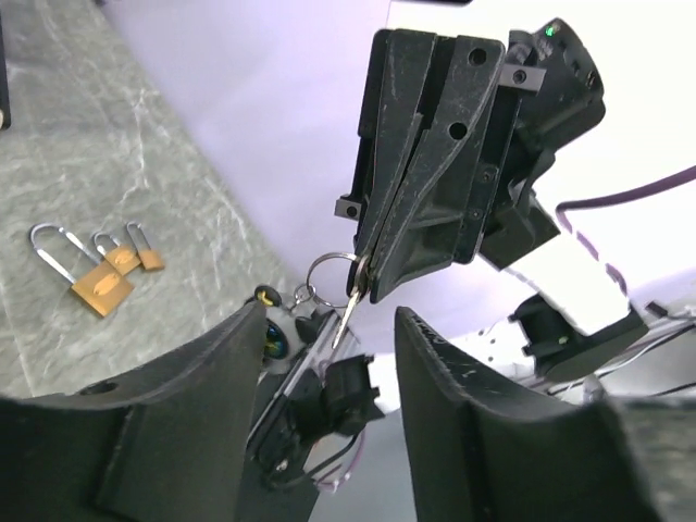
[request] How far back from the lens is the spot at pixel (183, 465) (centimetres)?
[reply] 7.4 cm
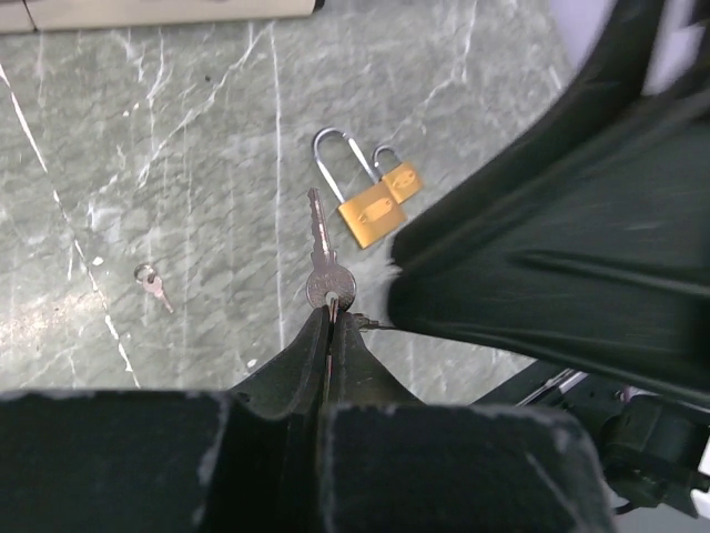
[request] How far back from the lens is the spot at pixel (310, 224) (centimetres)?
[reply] 39.7 cm
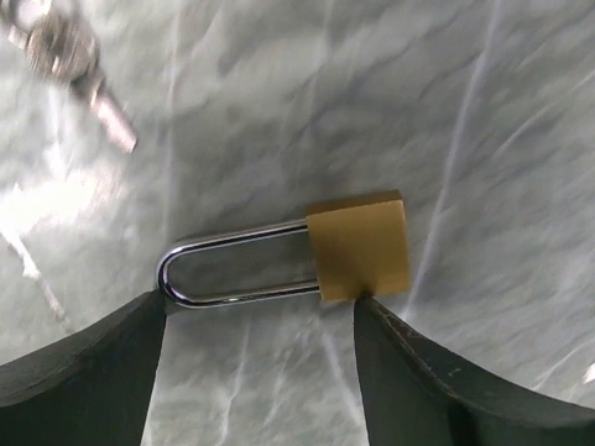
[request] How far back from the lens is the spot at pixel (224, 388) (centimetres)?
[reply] 16.9 cm
